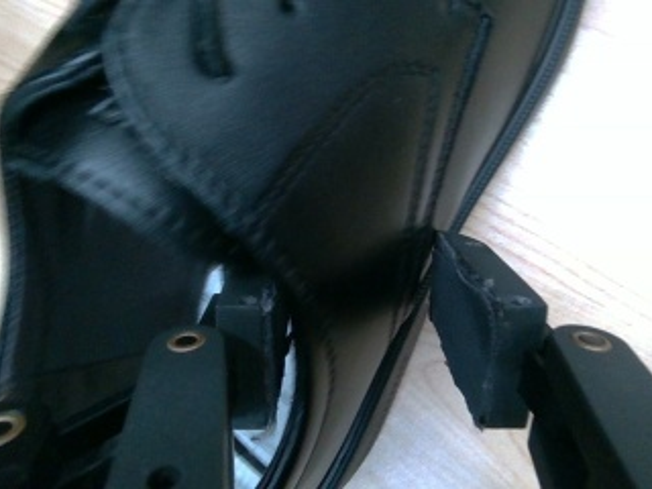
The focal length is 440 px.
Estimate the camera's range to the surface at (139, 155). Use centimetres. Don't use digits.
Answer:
Seven centimetres
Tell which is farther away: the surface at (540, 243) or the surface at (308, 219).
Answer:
The surface at (540, 243)
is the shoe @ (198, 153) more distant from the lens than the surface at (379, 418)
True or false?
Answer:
False
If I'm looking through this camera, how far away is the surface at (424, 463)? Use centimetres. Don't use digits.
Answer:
Fifteen centimetres
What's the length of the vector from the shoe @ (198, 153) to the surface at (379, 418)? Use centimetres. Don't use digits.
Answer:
Eleven centimetres
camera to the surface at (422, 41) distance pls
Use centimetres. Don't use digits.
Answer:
Seven centimetres
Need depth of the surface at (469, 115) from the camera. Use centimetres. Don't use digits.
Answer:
Nine centimetres
